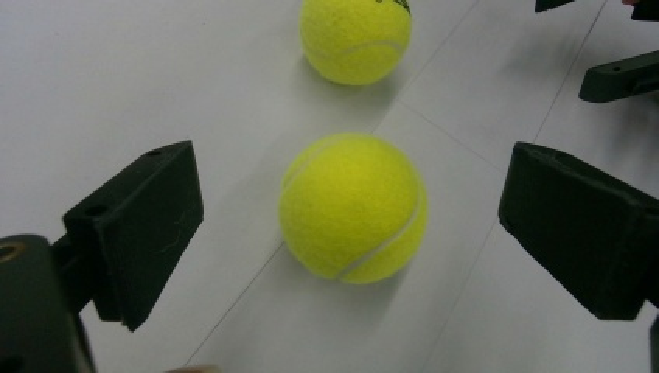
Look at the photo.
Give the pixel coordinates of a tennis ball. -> [353, 207]
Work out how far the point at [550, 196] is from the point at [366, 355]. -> 0.121m
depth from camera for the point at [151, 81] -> 0.202m
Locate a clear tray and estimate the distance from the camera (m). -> clear tray not found
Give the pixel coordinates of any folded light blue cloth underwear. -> not in frame
